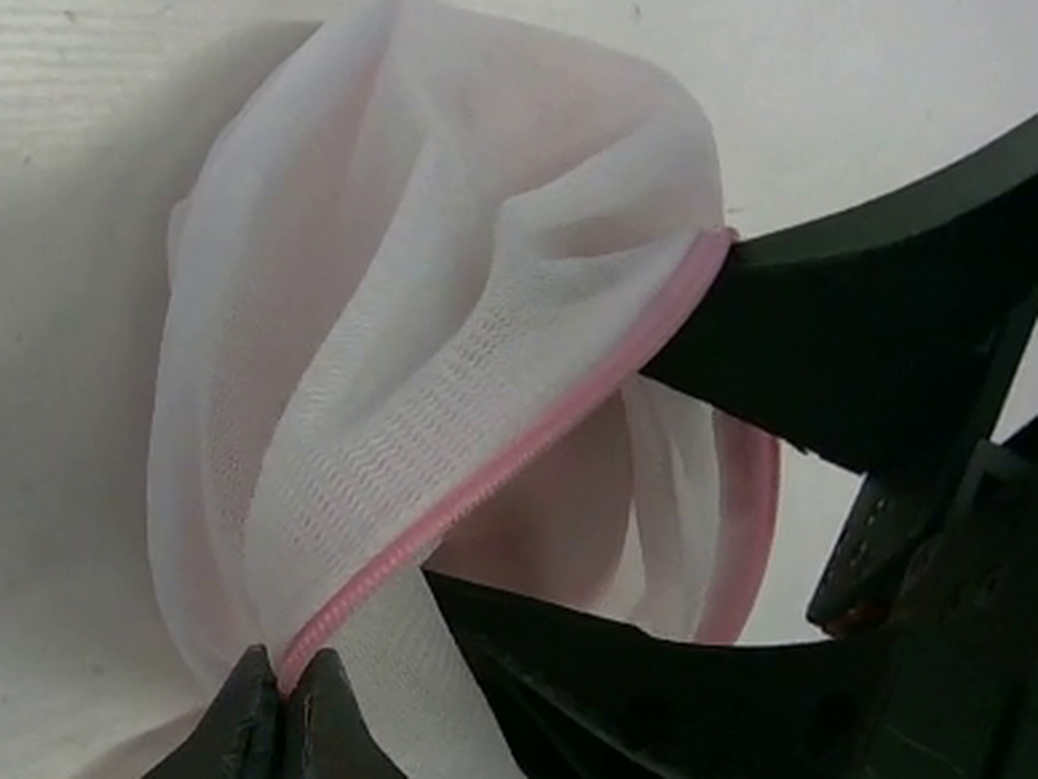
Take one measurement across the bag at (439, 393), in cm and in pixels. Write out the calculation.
Real span ~ 15.1 cm
Endpoints: (170, 249), (764, 569)
Span in pixels = sqrt((764 - 170)**2 + (569 - 249)**2) = 675 px
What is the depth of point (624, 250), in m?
0.181
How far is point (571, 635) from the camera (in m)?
0.156
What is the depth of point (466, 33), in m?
0.225
